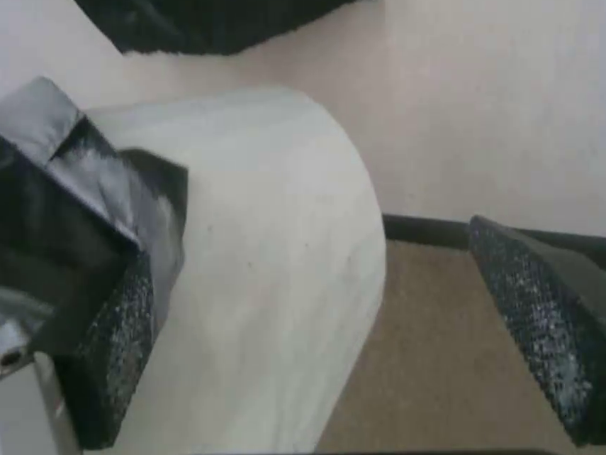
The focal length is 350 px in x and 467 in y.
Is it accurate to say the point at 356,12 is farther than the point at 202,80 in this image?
No

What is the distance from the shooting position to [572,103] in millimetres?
359

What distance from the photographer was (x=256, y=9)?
29.0 cm

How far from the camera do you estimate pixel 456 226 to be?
22.80 inches

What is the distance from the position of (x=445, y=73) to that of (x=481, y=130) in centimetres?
8.7

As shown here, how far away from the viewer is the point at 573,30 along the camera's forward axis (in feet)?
0.997

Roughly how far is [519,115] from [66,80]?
2.240ft

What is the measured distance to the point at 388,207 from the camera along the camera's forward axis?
0.605 meters

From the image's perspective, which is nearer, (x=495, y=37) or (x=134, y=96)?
(x=495, y=37)

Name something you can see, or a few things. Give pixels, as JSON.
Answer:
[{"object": "trash bag", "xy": [30, 209]}, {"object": "trash bin", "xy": [271, 272]}]

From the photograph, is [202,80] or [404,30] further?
[202,80]

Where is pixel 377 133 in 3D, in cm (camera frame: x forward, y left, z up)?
(47.3, -10.2, 9.6)

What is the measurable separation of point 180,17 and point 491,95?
32.9cm

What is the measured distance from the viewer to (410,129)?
17.74 inches

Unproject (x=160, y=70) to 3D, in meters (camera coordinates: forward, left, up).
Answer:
(0.492, 0.208, 0.172)

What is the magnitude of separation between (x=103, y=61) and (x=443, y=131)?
49.7 cm

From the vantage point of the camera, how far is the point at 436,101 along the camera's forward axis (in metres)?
0.405

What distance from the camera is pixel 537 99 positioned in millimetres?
366
